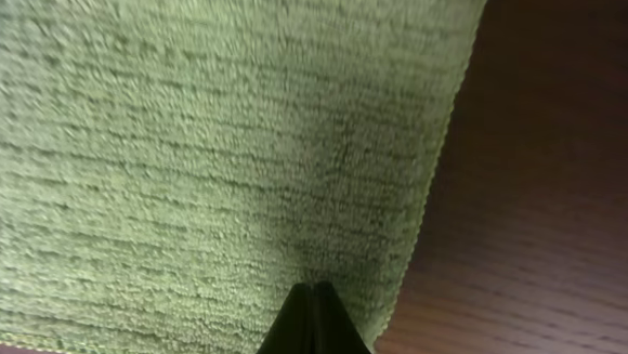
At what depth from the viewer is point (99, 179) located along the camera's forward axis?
88 millimetres

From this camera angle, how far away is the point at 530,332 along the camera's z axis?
10.9cm

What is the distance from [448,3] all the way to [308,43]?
33mm

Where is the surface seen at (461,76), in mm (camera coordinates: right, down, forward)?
(35, -24, 84)

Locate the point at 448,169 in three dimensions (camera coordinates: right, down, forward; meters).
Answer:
(0.035, -0.002, 0.092)

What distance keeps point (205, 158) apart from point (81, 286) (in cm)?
5.3

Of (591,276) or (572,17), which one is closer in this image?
(572,17)

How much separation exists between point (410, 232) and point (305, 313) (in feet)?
0.125

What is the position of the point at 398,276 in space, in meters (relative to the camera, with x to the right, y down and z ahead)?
(0.024, 0.028, 0.100)

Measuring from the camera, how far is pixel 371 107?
0.085 m

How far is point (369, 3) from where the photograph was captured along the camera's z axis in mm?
78

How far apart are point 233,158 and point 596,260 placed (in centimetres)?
10.6

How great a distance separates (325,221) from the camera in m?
0.093

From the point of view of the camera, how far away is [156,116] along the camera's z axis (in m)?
0.084

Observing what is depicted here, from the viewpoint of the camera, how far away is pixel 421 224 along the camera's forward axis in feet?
0.316

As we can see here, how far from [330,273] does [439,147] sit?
44mm

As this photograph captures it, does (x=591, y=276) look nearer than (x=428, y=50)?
No

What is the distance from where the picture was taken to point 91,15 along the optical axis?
3.04 inches

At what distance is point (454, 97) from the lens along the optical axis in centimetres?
8.6

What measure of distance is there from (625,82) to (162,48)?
11.1 centimetres
